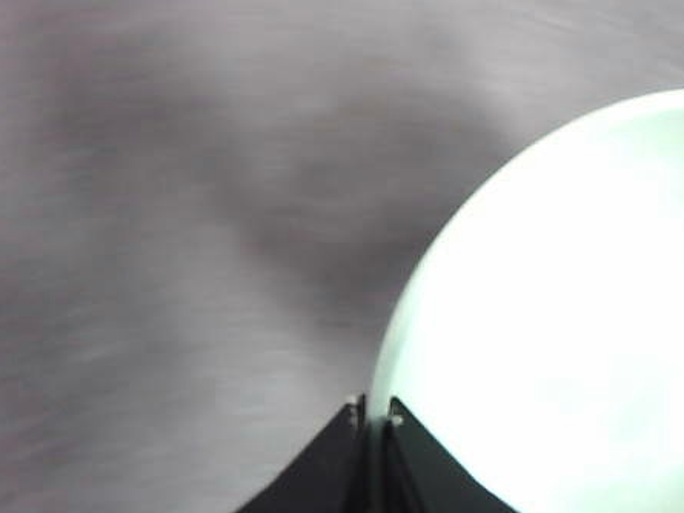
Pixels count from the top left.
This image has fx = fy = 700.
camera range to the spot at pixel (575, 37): 376mm
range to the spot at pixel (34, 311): 297mm
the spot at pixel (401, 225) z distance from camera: 332mm
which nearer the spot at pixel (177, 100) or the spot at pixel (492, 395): The spot at pixel (492, 395)
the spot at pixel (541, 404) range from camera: 168mm
